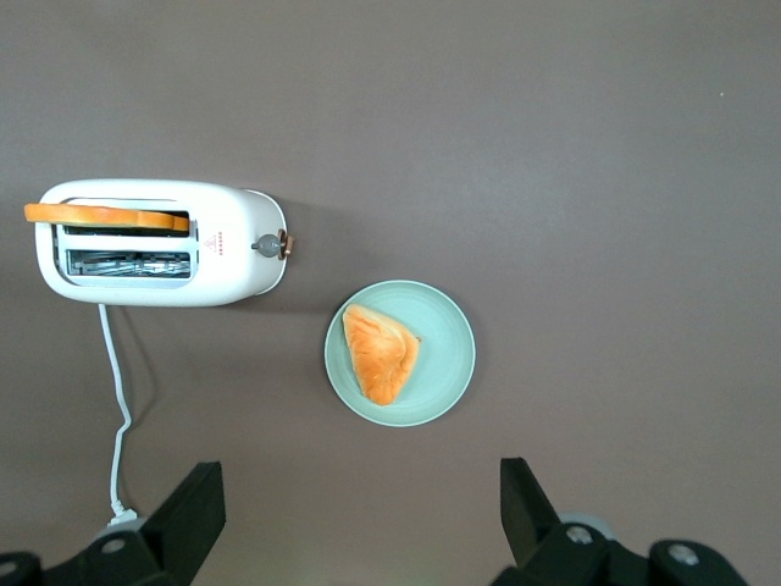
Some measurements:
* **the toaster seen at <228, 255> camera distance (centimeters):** 47
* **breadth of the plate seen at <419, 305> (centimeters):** 20
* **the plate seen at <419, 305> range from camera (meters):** 0.63
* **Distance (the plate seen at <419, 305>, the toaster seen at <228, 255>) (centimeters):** 26
